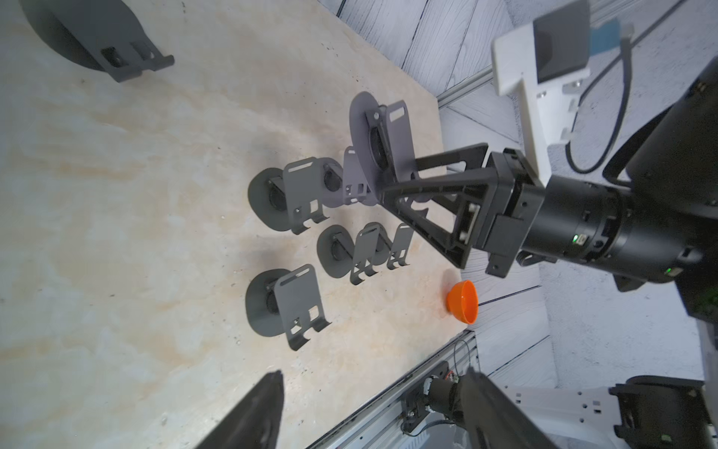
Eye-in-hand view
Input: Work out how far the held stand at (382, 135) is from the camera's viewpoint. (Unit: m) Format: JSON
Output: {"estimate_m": 0.180}
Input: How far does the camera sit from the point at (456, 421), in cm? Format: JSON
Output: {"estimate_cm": 49.9}
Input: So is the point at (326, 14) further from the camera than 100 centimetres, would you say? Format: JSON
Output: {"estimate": false}
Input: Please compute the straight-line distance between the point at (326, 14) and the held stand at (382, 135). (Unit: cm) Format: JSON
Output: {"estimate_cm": 46.2}
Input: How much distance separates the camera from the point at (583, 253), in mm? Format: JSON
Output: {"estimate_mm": 165}
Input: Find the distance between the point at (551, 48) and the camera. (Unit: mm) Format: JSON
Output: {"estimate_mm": 131}
